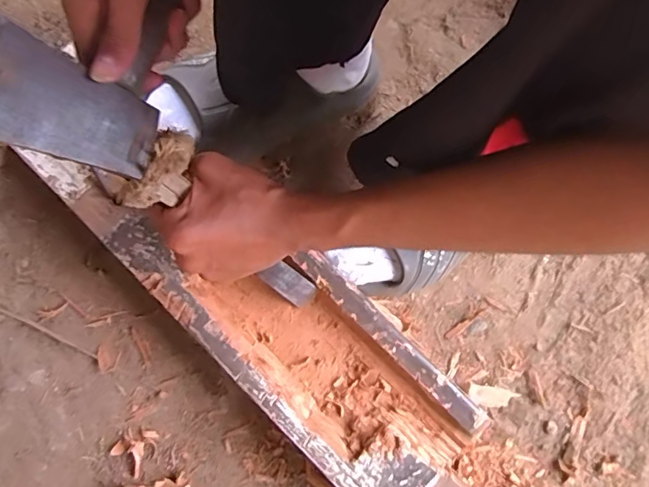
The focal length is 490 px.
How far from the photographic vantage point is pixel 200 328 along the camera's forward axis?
0.435 meters

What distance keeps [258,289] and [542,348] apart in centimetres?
29.3

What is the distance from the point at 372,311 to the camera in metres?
0.452

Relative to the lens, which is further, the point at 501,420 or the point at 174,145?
the point at 501,420

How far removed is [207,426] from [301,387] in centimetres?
10.3

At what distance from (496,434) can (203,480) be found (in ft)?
0.936

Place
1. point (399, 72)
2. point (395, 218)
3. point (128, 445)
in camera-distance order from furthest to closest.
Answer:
point (399, 72) > point (128, 445) > point (395, 218)

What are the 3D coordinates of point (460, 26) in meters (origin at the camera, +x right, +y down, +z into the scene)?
(0.159, -0.256, 0.596)

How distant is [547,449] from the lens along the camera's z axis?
1.599 ft

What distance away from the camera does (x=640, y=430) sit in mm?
498

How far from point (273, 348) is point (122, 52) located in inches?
10.99

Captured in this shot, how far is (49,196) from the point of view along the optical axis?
0.518 metres

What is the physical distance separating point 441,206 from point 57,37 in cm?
50.9

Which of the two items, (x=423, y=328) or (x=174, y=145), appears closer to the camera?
(x=174, y=145)

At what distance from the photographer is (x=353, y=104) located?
55.2cm

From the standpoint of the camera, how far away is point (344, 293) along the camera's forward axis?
45.4cm

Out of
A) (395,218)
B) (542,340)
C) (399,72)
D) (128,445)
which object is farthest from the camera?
(399,72)

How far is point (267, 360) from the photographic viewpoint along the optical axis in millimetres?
451

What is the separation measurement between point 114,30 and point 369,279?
0.309 m

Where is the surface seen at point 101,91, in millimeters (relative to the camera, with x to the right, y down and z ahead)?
(-140, -95, 305)

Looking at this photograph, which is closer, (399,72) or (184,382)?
(184,382)

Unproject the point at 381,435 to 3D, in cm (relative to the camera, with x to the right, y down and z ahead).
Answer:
(4.8, 16.6, 42.8)

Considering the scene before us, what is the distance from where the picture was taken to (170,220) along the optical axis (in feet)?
1.156
